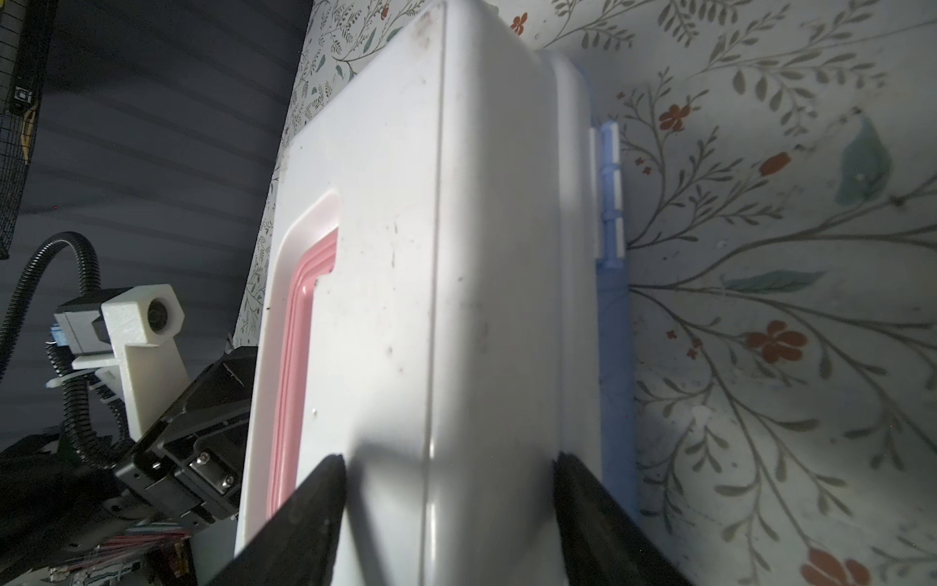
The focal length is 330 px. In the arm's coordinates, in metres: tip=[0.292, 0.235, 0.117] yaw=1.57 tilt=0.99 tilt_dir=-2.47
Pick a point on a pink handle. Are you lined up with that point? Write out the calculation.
Pink handle: pixel (317, 263)
Spot straight below the gripper: (448, 473)
Error right in the image ~ -0.059 m
Error up in the image ~ 0.068 m
Image right, in the arm's axes = (cos(yaw), sin(yaw)) = (cos(1.57), sin(1.57)) = (0.001, 1.000)
Image up, in the arm's axes = (-sin(yaw), cos(yaw)) = (-1.000, 0.001)
Move = error right * image right + error up * image up = -0.059 * (0.001, 1.000) + 0.068 * (-1.000, 0.001) = (-0.068, -0.059) m
New position = tip + move = (0.292, 0.235) + (-0.068, -0.059) = (0.224, 0.176) m
Length of the move = sqrt((-0.068)**2 + (-0.059)**2) = 0.090 m
Lined up (within 0.02 m)? 0.090 >= 0.02, so no
